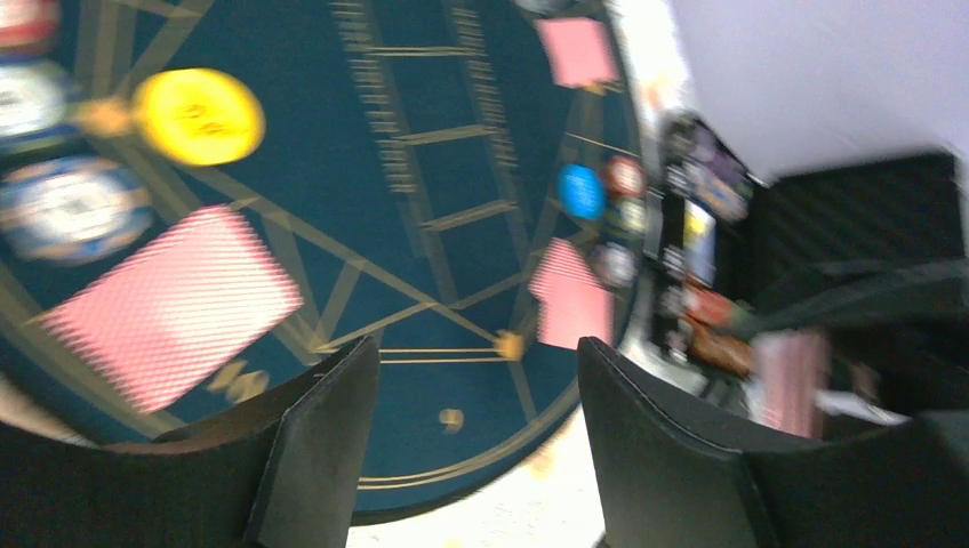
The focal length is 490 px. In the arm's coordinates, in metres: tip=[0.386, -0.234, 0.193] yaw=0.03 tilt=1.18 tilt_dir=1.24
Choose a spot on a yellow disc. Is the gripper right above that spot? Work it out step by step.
Yellow disc: at (198, 114)
Going straight down, the gripper lands at: (281, 351)
Gap right in the picture ≈ -0.055 m
Gap up in the picture ≈ 0.124 m
Picture right, in the arm's axes = (cos(yaw), sin(yaw)) = (cos(0.03), sin(0.03)) = (1.000, 0.030)
Picture up, in the arm's axes = (-sin(yaw), cos(yaw)) = (-0.030, 1.000)
Move = gap right × picture right + gap up × picture up = -0.055 × (1.000, 0.030) + 0.124 × (-0.030, 1.000) = (-0.059, 0.122) m
Target = tip + move = (0.386, -0.234) + (-0.059, 0.122) = (0.327, -0.112) m
Distance to move = √((-0.059)² + 0.122²) = 0.136 m
Lined up (within 0.02 m)? 0.136 ≥ 0.02, so no
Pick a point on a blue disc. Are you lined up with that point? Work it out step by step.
Blue disc: at (581, 191)
Going straight down, the gripper lands at: (281, 351)
Gap right in the picture ≈ 0.263 m
Gap up in the picture ≈ 0.155 m
Picture right, in the arm's axes = (cos(yaw), sin(yaw)) = (cos(0.03), sin(0.03)) = (1.000, 0.030)
Picture up, in the arm's axes = (-sin(yaw), cos(yaw)) = (-0.030, 1.000)
Move = gap right × picture right + gap up × picture up = 0.263 × (1.000, 0.030) + 0.155 × (-0.030, 1.000) = (0.258, 0.163) m
Target = tip + move = (0.386, -0.234) + (0.258, 0.163) = (0.644, -0.071) m
Distance to move = √(0.258² + 0.163²) = 0.305 m
Lined up (within 0.02 m)? 0.305 ≥ 0.02, so no
